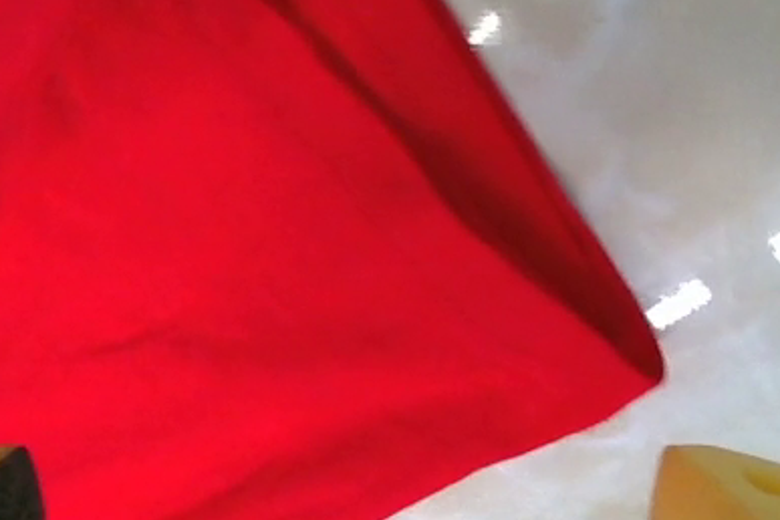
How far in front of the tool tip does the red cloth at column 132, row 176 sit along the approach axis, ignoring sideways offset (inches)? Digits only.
3.4
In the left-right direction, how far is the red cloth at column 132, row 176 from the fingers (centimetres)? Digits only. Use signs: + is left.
4.5
